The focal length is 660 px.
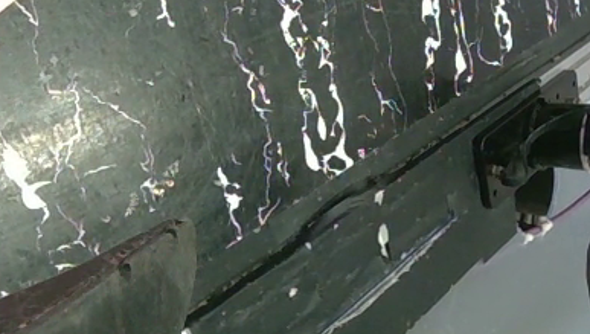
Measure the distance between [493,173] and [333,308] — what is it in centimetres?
20.6

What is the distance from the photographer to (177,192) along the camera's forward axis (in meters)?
0.356

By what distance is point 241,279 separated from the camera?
398mm

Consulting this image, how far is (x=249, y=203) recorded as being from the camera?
15.34 inches

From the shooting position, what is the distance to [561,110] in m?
0.567

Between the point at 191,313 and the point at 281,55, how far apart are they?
0.154m

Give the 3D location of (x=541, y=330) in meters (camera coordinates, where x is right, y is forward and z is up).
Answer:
(0.267, 0.682, -0.177)

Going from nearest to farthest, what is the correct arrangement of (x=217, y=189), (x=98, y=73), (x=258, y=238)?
(x=98, y=73)
(x=217, y=189)
(x=258, y=238)

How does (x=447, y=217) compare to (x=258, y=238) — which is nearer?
(x=258, y=238)

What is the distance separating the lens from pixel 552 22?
2.063ft

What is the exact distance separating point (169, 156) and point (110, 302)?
0.792ft

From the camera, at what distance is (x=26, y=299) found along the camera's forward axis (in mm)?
103

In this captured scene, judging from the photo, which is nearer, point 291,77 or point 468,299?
point 291,77

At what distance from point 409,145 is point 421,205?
0.051 m

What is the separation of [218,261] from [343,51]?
0.510ft

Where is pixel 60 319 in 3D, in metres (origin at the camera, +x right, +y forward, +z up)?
(-0.032, 0.097, -0.021)

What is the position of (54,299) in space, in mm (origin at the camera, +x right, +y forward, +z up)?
(-34, 102, -19)

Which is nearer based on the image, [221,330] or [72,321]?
[72,321]

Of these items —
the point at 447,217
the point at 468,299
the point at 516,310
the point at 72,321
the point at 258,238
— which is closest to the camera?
the point at 72,321

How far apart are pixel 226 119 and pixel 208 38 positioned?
0.146 feet

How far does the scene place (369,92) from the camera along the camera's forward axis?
0.451 m

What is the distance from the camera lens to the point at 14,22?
293 mm

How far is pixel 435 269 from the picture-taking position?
0.526m
